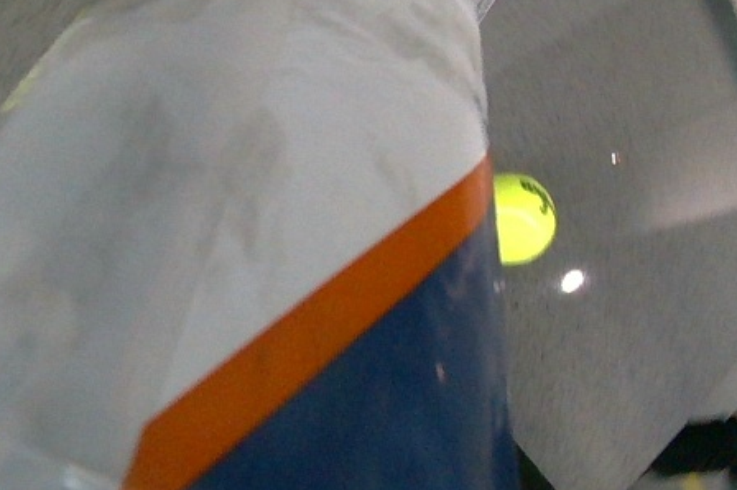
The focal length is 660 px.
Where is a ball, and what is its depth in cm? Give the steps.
Pixel: (525, 214)
Endpoints: (522, 174), (528, 262)
Apparent size = √((528 - 522)² + (262 - 174)²) = 88 px
True size ≈ 6.4 cm
Distance from the camera = focal length × true size / apparent size = 660 × 6.4 / 88 = 48.0 cm
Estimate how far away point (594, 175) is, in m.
0.607
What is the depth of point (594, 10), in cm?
67.6
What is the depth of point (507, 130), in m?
0.558
